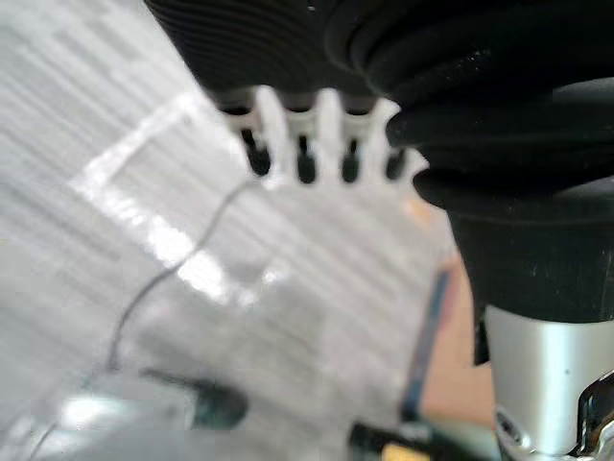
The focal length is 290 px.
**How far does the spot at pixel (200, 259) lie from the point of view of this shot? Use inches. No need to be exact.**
Approx. 24 inches

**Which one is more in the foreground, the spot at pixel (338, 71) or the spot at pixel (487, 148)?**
The spot at pixel (487, 148)

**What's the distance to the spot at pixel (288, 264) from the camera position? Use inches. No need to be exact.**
Approx. 27 inches

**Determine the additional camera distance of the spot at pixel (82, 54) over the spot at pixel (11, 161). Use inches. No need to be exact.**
Approx. 5 inches

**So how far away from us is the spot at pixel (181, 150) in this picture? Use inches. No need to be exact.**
Approx. 26 inches

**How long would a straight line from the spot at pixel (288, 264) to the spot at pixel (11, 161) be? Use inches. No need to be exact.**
Approx. 21 inches

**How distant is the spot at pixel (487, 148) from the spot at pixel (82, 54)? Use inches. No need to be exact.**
Approx. 35 inches

